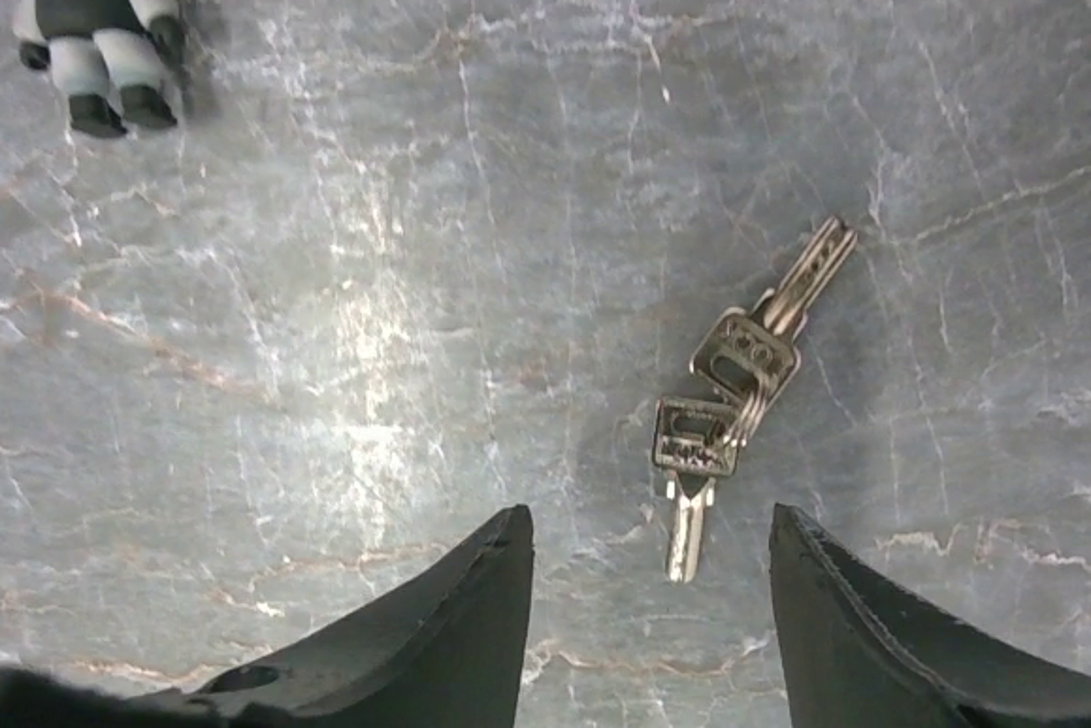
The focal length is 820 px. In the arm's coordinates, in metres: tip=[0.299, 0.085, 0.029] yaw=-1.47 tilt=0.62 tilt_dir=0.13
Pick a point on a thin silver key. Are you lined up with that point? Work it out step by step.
Thin silver key: at (692, 491)
Where the gripper would land, going straight down: (655, 480)
Gap right in the picture ≈ 0.008 m
Gap up in the picture ≈ -0.003 m
Picture right, in the arm's axes = (cos(yaw), sin(yaw)) = (cos(-1.47), sin(-1.47)) = (0.101, -0.995)
Picture up, in the arm's axes = (-sin(yaw), cos(yaw)) = (0.995, 0.101)
Move = gap right * picture right + gap up * picture up = 0.008 * (0.101, -0.995) + (-0.003) * (0.995, 0.101) = (-0.002, -0.008) m
Target = tip + move = (0.299, 0.085) + (-0.002, -0.008) = (0.297, 0.077) m
Distance to move = sqrt((-0.002)^2 + (-0.008)^2) = 0.008 m
Lined up (within 0.02 m)? 0.008 < 0.02, so yes
